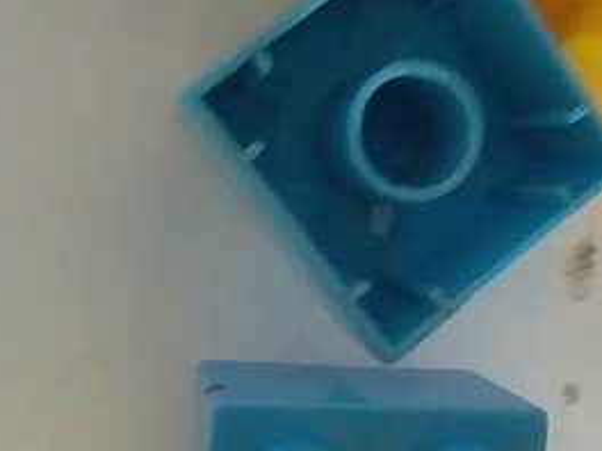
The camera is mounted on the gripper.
> Depth estimate for the point at 370,28, please. Answer in a sentence.
The depth is 9 centimeters.
> depth from camera for the point at 288,376
Tell me briefly.
Roughly 9 centimeters from the viewpoint.
> What depth does the camera see the point at 377,292 at? Answer in a sentence.
It's 9 centimeters away.
> Distance between the point at 288,376 and the point at 169,149 please
Tell me briefly.
Around 3 centimeters.
> What's the camera's distance to the point at 169,149? Answer in a sentence.
I'd say 10 centimeters.
> I want to know how far the point at 486,190 is from the camera. Answer in a sentence.
I'd estimate 9 centimeters.
